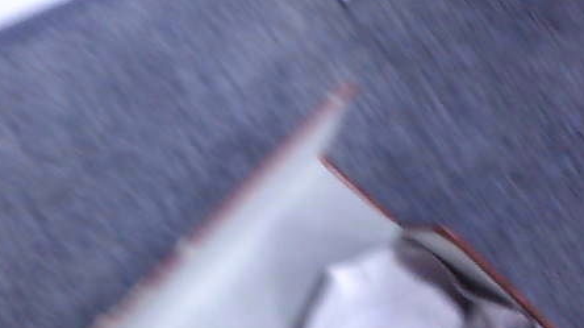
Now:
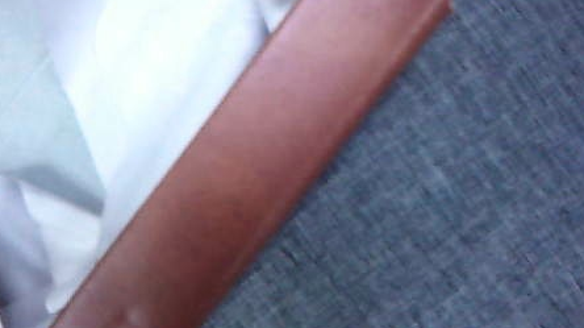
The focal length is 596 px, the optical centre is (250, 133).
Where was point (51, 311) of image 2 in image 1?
out of view
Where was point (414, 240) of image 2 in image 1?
out of view
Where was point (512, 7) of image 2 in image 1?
out of view
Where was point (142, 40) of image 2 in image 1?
out of view
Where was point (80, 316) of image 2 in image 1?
out of view
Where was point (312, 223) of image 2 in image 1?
out of view
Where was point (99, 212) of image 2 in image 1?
out of view
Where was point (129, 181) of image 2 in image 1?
out of view
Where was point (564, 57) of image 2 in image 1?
out of view
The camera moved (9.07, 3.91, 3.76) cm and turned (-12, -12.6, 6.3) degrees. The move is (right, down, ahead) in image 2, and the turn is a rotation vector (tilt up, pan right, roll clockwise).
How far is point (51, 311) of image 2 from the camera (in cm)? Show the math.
In image 1: out of view, so can't triangulate
Depth: about 11.5 cm
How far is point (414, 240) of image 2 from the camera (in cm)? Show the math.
In image 1: out of view, so can't triangulate
Depth: about 12.7 cm
